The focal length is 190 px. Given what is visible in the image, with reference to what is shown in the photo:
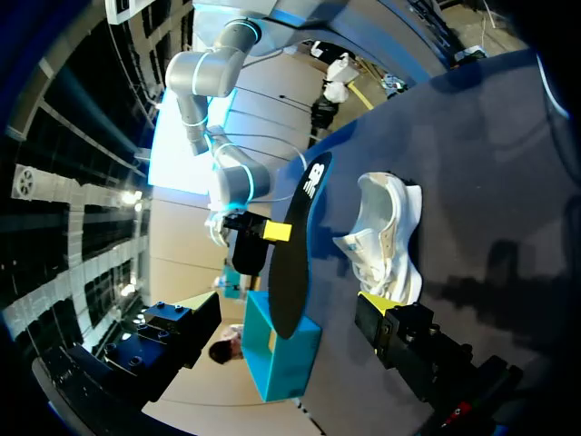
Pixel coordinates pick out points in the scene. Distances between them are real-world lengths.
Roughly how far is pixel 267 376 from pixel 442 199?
0.776 metres

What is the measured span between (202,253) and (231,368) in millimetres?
1522

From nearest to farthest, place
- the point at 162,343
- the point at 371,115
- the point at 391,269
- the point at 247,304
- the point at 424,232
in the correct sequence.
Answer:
the point at 162,343
the point at 391,269
the point at 424,232
the point at 371,115
the point at 247,304

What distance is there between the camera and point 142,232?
15.801 ft

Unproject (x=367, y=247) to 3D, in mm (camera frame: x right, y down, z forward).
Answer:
(107, 34, 246)

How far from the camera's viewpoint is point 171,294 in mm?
2204

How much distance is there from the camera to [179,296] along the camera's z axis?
7.386 feet

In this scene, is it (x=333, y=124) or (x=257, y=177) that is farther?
(x=333, y=124)

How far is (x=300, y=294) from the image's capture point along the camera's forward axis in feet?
0.676

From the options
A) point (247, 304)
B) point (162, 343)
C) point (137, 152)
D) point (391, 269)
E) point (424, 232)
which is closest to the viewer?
point (162, 343)

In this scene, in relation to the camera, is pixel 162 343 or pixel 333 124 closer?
pixel 162 343

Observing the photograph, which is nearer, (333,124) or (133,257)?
(333,124)

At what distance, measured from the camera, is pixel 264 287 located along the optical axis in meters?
1.007

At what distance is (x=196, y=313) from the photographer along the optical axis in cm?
7.5

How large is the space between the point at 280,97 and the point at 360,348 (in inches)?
103.04

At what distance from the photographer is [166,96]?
1.144m

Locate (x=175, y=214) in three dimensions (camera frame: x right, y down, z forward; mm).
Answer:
(-1376, -94, 2046)

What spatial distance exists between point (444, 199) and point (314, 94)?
9.033ft

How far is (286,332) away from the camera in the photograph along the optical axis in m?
0.211

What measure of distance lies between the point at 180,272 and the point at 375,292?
2.574 meters

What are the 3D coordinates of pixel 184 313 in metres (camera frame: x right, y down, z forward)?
(-0.045, 0.040, 0.068)

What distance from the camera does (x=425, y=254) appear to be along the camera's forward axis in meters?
0.272

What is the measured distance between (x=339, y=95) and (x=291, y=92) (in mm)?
691
